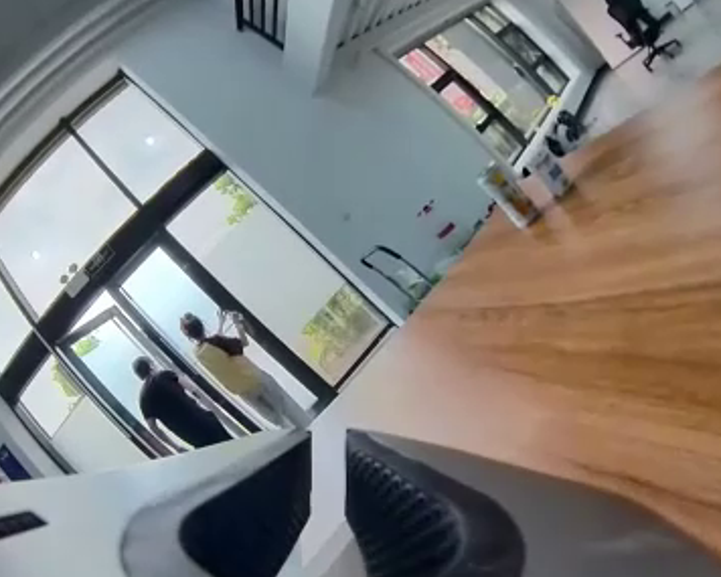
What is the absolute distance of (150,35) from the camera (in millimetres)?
2469

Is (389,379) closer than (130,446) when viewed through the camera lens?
Yes

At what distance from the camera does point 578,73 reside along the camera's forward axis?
14.352ft

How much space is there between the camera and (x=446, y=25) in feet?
12.670

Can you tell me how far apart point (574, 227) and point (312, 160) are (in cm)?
274.7

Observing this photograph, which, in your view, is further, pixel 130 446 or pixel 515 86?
pixel 515 86

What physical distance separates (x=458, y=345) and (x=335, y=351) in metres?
2.615

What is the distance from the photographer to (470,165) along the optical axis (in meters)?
3.277

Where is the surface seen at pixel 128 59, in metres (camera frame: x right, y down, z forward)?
(-2.573, -2.651, 2.393)

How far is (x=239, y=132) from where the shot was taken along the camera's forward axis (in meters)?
2.665

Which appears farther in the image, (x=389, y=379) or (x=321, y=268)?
(x=321, y=268)

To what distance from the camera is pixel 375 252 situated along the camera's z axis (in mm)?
2702

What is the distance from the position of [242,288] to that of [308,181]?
1.228 metres

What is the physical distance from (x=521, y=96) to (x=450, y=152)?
240.2 centimetres

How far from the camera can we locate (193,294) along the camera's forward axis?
106.45 inches

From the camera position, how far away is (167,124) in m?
2.744

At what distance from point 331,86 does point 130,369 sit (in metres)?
3.638

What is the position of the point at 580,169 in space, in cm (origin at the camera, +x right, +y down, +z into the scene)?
(48.7, -25.6, 58.3)

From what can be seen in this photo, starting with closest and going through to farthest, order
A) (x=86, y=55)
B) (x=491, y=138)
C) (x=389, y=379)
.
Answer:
(x=389, y=379)
(x=86, y=55)
(x=491, y=138)

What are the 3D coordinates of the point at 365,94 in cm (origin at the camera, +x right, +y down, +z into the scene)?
(9.7, -215.0, 306.1)

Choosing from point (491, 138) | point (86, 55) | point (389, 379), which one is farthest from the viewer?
point (491, 138)

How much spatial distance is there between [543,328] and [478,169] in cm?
344.2

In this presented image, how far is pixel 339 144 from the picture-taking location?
2.908 m
